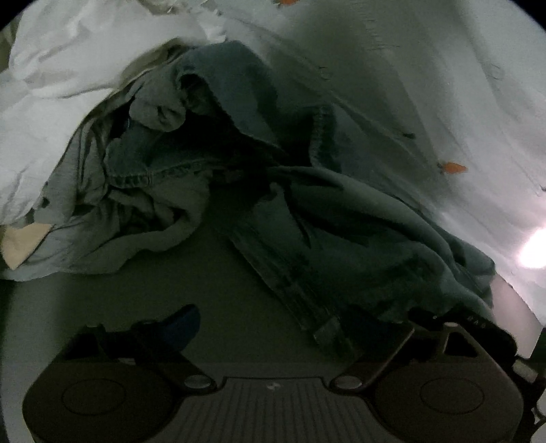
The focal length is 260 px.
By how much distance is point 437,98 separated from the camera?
337 millimetres

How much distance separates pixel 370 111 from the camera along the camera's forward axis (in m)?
0.417

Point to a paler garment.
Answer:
(68, 68)

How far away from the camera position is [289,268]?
0.995 ft

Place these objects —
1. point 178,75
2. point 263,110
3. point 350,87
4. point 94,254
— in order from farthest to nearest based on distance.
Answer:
point 350,87 → point 263,110 → point 94,254 → point 178,75

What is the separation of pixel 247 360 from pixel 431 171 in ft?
1.610

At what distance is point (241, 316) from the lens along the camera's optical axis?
29.2cm

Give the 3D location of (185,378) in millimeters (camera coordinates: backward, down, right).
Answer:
(-60, 37, -25)

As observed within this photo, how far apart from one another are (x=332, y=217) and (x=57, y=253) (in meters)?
0.343

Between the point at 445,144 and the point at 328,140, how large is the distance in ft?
0.859

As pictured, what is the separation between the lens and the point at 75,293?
0.241 metres

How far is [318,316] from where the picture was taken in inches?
11.66

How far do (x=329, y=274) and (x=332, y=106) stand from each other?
27.2 cm

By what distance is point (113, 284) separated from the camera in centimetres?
26.7

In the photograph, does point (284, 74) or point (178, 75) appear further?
point (284, 74)

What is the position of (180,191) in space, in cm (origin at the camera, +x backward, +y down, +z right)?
(-28.9, -6.5, -11.4)

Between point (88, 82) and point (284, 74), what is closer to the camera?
point (88, 82)

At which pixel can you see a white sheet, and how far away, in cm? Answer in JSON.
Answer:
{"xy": [427, 102], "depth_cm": 35.4}

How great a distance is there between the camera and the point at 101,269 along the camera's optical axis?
0.263 meters
